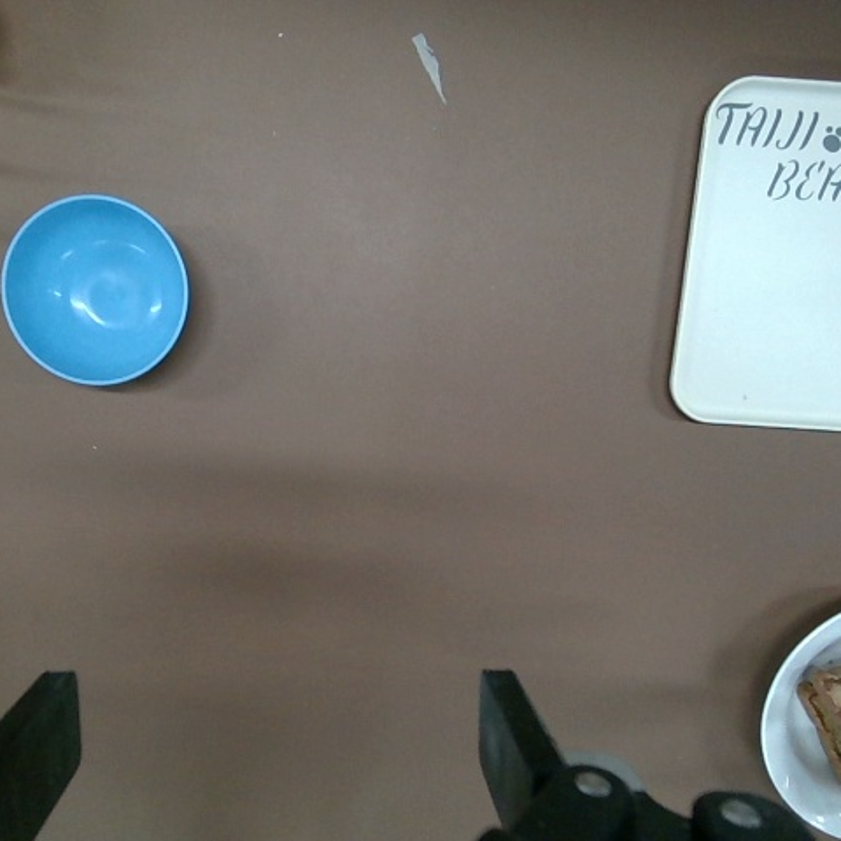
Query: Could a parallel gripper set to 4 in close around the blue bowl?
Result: nope
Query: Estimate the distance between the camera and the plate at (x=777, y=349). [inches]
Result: Roughly 21.4 in from the viewpoint.
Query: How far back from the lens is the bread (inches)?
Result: 21.1 in or so.
